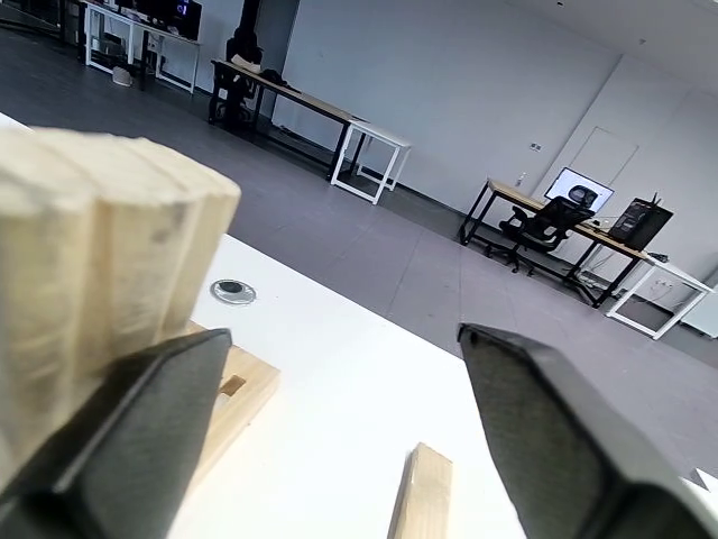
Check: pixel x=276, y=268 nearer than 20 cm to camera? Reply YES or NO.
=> NO
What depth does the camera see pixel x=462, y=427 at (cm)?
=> around 34.7 cm
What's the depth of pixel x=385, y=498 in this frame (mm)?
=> around 261 mm
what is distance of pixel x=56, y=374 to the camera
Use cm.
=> around 6.2 cm
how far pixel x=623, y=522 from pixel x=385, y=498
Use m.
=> around 0.242 m
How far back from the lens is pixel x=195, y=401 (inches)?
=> around 2.9 in
